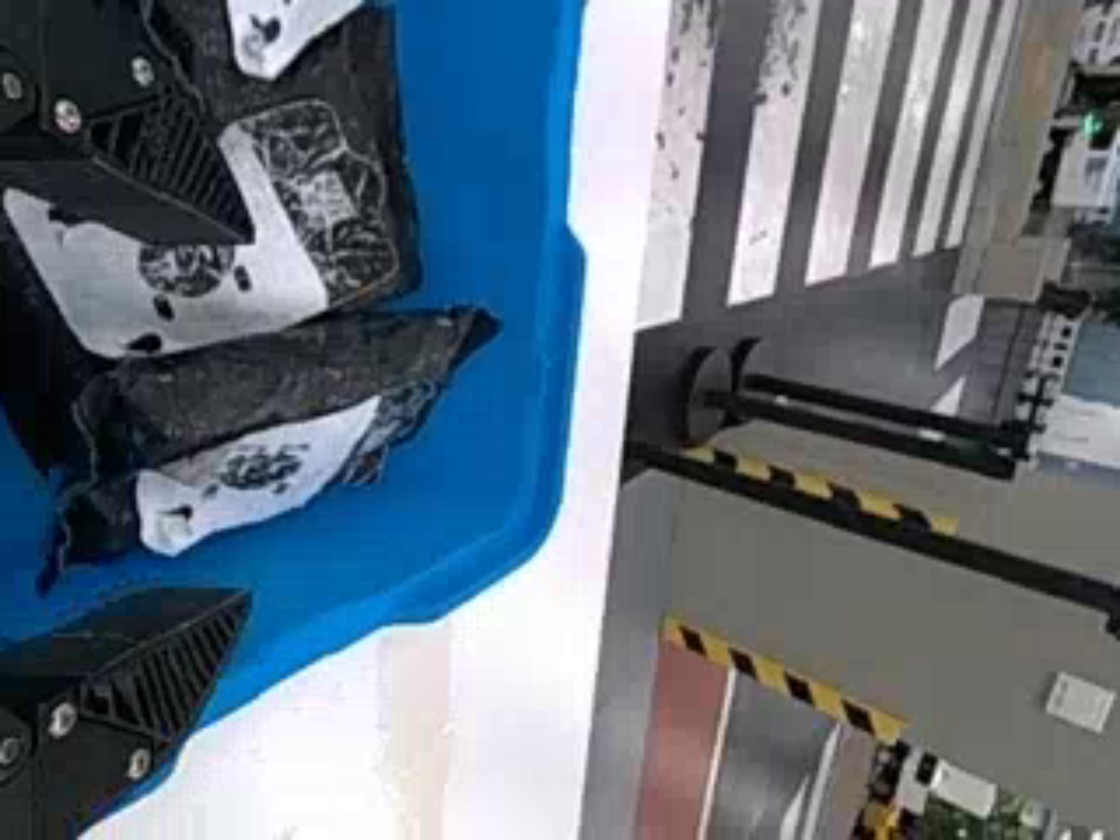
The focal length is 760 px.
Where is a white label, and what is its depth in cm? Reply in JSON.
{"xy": [250, 481], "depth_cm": 21.8}
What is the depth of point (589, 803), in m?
2.620
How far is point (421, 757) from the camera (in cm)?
39.9
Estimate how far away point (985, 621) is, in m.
2.025
